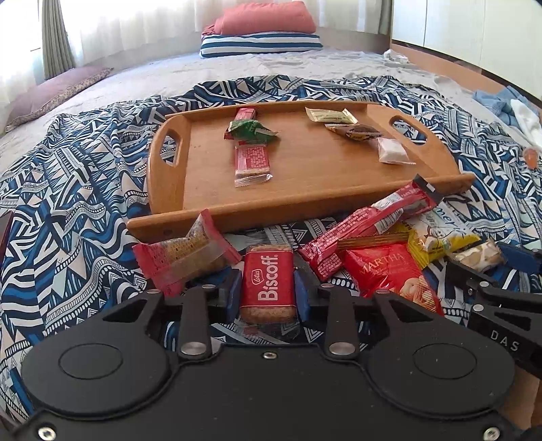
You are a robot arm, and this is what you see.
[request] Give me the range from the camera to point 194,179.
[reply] 25.2 cm
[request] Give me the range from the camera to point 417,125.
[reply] 31.0 cm
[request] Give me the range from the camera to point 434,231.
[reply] 18.1 cm
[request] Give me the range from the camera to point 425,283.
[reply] 12.3 cm
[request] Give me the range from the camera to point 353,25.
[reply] 132.2 cm
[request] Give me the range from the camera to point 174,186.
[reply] 23.0 cm
